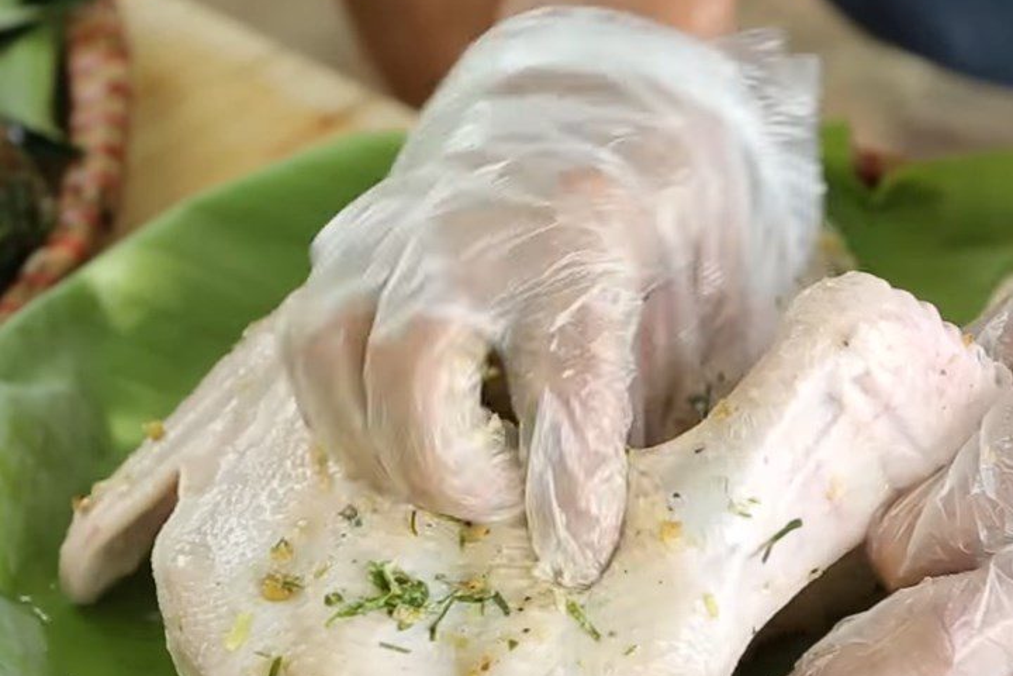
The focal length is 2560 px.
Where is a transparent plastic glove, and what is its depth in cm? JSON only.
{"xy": [559, 271], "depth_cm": 60.6}
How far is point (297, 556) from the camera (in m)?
0.621
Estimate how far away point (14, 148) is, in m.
0.855
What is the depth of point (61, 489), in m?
0.740
